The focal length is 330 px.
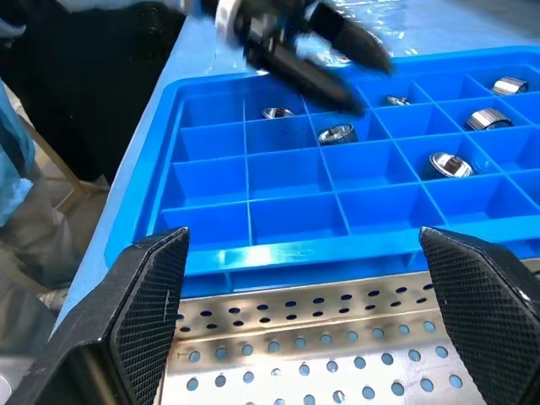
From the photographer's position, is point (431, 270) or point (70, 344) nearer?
point (70, 344)

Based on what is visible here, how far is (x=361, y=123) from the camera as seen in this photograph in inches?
11.19

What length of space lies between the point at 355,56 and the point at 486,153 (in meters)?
0.13

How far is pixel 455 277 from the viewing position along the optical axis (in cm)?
8.3

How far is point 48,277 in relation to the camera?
927 mm

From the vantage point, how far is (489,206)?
0.709 ft

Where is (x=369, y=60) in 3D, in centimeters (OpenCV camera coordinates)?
(7.7, -10.3, 23.7)

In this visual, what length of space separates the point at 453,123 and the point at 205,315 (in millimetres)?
239

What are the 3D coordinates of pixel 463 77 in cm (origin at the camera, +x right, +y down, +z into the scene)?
(19.7, -12.3, 31.8)

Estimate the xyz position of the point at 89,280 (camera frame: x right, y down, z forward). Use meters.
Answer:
(-0.113, 0.051, 0.215)

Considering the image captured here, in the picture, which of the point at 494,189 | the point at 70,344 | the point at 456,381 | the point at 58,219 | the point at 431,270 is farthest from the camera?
the point at 58,219

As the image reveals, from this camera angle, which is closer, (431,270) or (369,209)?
(431,270)

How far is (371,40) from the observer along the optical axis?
9.19 inches

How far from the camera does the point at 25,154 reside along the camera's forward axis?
659 mm

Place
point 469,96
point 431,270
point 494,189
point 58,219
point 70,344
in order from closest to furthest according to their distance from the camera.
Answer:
point 70,344 < point 431,270 < point 494,189 < point 469,96 < point 58,219

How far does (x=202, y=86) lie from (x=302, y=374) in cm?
24.8

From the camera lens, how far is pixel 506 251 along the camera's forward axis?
7.4 cm

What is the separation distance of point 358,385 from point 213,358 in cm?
7.7

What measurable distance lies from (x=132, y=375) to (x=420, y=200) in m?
0.19

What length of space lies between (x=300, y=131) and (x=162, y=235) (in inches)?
8.50

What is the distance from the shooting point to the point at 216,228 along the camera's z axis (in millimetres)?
213

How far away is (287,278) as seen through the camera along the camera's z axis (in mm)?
163

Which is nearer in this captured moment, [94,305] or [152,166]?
[94,305]
